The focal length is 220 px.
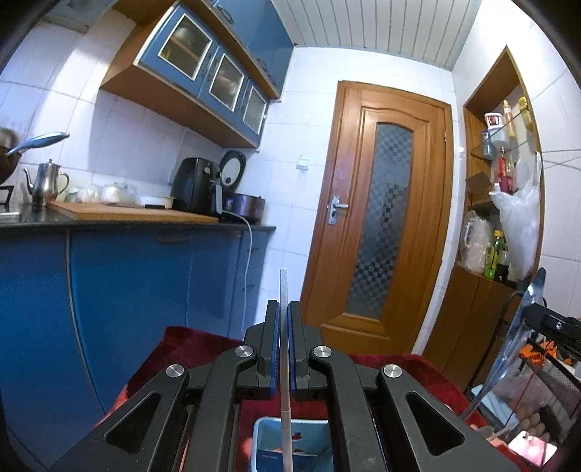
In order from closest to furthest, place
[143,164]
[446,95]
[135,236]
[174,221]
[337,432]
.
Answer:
[337,432], [135,236], [174,221], [143,164], [446,95]

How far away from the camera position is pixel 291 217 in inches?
57.71

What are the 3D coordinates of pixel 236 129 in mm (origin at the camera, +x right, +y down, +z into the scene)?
(-289, -695, 1153)

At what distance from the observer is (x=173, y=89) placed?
66.4 cm

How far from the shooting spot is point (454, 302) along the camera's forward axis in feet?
3.06

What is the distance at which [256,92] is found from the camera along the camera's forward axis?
1.20 metres

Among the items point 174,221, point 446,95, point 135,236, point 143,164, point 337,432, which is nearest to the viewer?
point 337,432

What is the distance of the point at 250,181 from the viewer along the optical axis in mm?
1524

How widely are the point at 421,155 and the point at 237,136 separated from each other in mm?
1184

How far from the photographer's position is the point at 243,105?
113.6 centimetres

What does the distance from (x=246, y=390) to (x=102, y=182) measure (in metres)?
1.10

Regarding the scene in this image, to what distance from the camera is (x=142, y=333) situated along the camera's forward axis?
22.61 inches

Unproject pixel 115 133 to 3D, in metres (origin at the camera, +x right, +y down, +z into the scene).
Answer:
(-0.785, -0.528, 0.708)

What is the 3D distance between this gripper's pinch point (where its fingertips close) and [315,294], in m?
1.34

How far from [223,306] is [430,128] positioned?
5.598 feet

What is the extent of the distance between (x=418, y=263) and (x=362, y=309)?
46.8 cm

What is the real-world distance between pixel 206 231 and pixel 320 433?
0.80 meters

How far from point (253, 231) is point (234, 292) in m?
0.36

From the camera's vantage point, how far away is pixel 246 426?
215 mm

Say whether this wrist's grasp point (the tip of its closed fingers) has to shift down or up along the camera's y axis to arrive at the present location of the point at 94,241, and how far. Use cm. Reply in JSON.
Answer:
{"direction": "up", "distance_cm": 5.0}

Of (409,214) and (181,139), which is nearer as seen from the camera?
(181,139)

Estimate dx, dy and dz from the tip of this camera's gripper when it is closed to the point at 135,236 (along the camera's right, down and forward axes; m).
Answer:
(-0.404, -0.068, 0.377)

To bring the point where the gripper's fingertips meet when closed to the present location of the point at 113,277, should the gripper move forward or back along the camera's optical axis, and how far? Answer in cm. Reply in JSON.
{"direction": "forward", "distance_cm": 32.3}

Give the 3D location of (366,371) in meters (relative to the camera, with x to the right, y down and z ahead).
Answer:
(0.030, 0.046, 0.071)

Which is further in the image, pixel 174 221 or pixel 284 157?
pixel 284 157

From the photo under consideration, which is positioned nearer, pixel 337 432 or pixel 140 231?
pixel 337 432

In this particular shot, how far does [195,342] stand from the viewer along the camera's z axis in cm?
37.6
